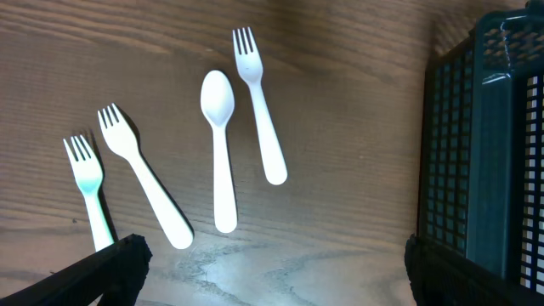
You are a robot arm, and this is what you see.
Operator: Because of the black basket at pixel 495,127, which side of the frame is the safe lane, left or right?
Robot: Left
Operator: Would shoving the black basket at pixel 495,127 leftward bring it closer to the middle of the picture?
Robot: Yes
